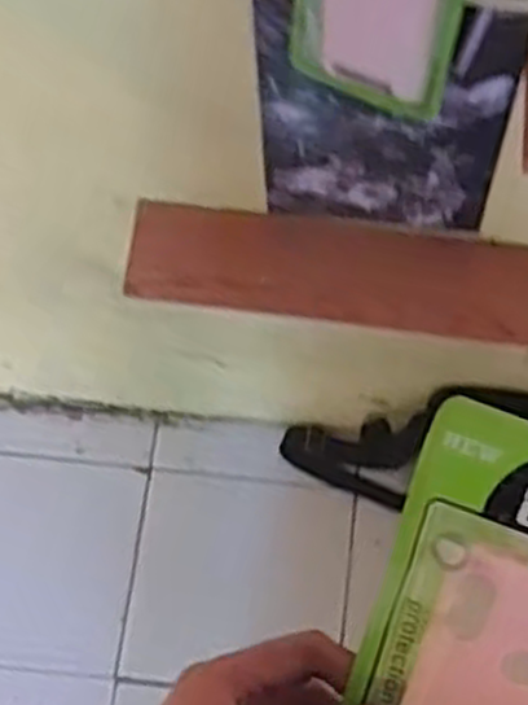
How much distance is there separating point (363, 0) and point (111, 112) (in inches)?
12.77

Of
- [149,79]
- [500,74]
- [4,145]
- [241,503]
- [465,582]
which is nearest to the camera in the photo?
[465,582]

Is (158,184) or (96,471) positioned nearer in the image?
(158,184)

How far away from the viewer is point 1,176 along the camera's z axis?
1.04m

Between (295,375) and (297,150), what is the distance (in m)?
0.46

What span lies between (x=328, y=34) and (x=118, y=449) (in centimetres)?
89.1

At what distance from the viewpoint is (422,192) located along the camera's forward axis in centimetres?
94.2

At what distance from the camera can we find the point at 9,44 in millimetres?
872

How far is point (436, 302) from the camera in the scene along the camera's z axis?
1.01 meters

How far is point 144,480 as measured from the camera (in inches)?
57.41

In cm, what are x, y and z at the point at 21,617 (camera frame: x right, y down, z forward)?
(-32.9, 36.0, 140.6)

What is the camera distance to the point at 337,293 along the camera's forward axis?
1.02 m

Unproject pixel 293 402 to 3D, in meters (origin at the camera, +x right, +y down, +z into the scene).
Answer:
(0.039, 0.066, 1.368)

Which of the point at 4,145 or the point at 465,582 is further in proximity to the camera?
the point at 4,145

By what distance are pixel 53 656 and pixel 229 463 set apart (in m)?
0.35

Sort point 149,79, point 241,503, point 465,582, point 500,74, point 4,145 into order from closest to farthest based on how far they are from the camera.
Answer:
point 465,582, point 500,74, point 149,79, point 4,145, point 241,503

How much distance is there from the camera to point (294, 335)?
4.258ft

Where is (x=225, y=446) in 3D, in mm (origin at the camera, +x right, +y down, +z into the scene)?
(-53, 133, 1462)

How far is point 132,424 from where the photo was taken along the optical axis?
1513 mm

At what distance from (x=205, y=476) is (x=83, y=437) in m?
0.20

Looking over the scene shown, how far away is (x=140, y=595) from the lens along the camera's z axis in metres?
1.41

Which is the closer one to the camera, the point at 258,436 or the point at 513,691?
the point at 513,691

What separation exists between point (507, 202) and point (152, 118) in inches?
12.92
